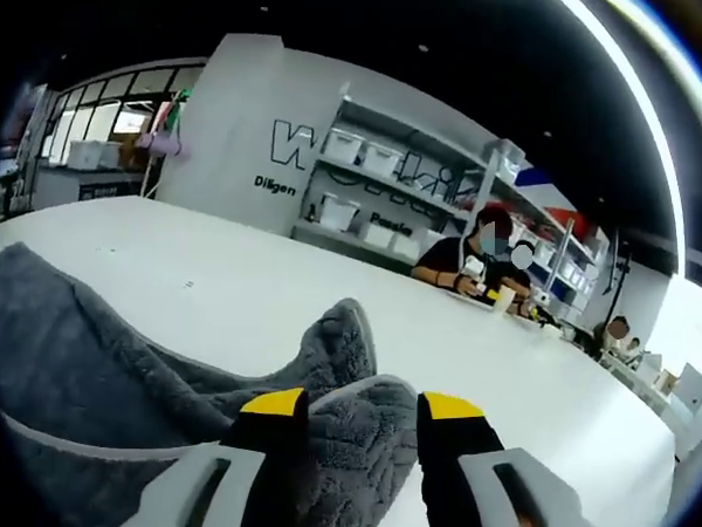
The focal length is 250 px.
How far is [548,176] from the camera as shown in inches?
110.06

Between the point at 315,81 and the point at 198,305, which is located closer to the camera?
the point at 198,305

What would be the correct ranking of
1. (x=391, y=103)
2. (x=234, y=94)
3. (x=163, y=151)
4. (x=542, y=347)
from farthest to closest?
(x=391, y=103), (x=234, y=94), (x=163, y=151), (x=542, y=347)

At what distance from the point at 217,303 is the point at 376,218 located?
8.051ft

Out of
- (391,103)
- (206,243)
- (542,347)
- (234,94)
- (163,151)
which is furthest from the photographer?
(391,103)

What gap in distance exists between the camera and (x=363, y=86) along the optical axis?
7.470ft

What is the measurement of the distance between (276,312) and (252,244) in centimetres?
38.1

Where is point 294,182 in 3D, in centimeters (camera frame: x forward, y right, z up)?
(245.9, -59.4, 85.9)

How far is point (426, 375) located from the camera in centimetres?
32.2

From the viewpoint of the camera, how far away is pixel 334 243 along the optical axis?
8.479 feet

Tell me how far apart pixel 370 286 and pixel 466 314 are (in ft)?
1.153

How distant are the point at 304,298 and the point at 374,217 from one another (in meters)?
2.305

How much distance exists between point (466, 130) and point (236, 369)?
330.3 centimetres

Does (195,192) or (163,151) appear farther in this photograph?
(195,192)

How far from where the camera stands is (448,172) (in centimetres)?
262.3

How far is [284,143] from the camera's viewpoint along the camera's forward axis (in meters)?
2.335

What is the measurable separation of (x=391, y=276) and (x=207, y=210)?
2.317 m

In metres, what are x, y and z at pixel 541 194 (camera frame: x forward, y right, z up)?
(2.896, 2.916, 1.125)

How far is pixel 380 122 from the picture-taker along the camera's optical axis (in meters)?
2.052

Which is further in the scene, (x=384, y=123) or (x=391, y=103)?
(x=391, y=103)

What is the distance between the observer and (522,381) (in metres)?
0.378

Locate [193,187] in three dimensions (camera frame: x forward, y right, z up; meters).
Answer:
(2.182, -1.684, 0.838)

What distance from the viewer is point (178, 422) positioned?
0.385 feet
